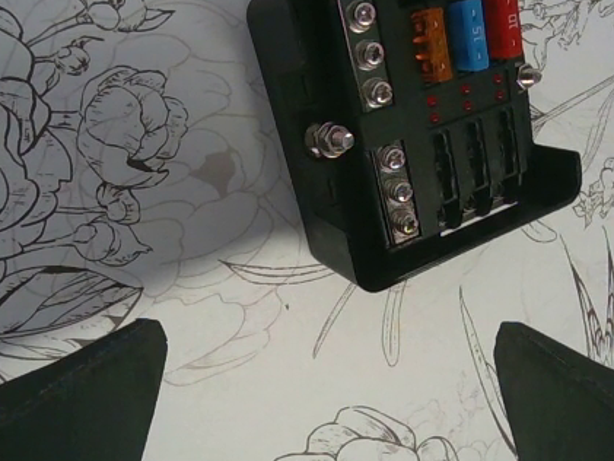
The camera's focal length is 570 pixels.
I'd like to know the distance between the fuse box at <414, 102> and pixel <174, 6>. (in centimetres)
~7.1 centimetres
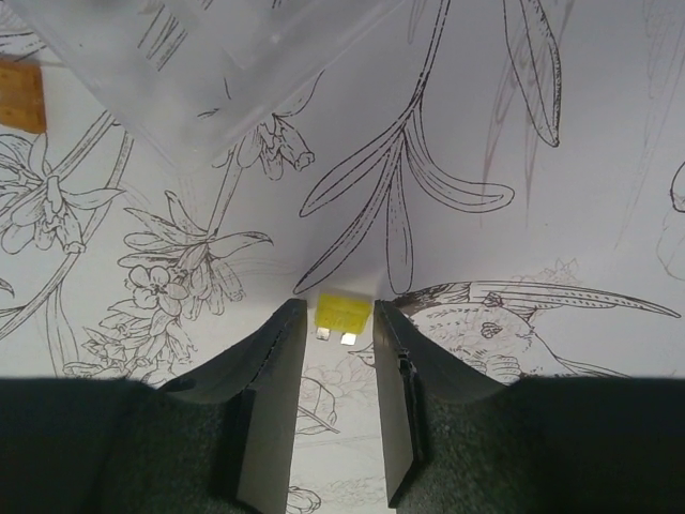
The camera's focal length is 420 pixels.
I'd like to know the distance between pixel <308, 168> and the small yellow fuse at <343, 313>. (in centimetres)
~5.3 centimetres
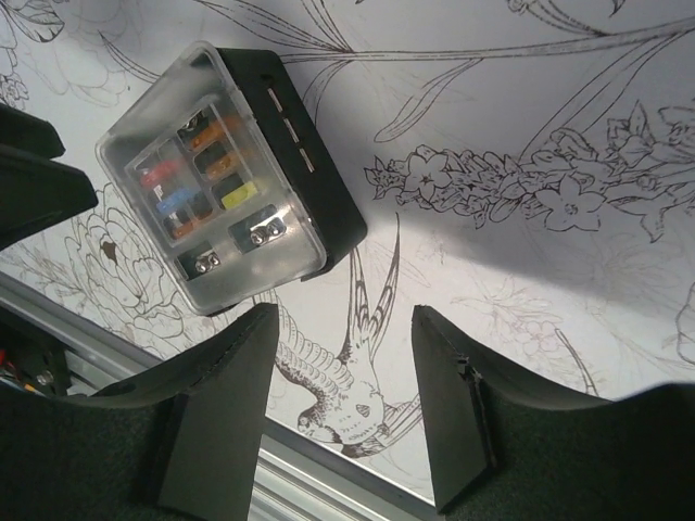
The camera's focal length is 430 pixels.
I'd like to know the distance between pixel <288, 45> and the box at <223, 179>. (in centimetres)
~5.9 centimetres
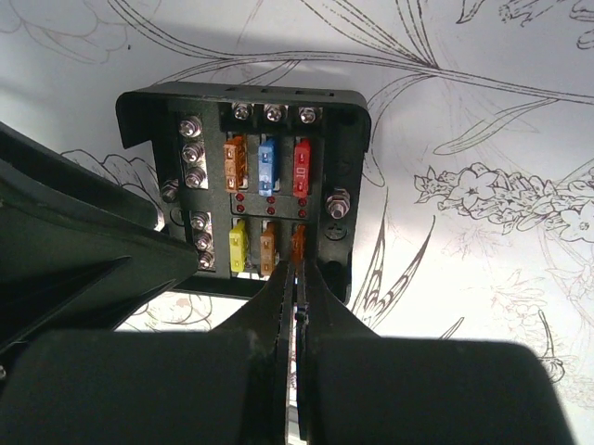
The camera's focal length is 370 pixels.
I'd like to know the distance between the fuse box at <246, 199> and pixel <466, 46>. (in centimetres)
~10.0 centimetres
